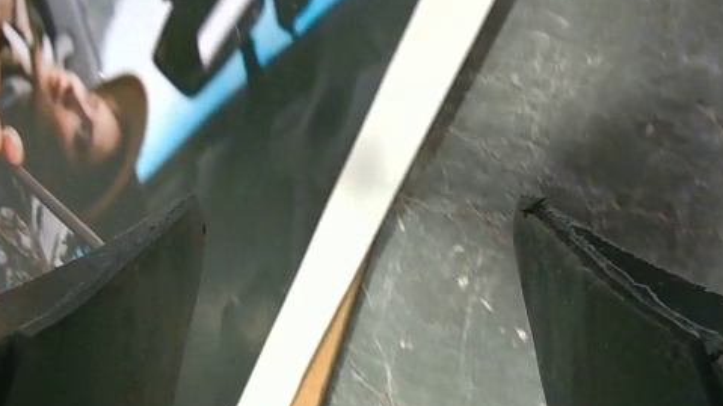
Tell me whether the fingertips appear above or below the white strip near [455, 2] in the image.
Below.
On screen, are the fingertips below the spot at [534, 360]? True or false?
False.
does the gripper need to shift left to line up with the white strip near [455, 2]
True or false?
False.
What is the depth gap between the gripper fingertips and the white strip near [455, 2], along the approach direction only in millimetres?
About 39 mm.
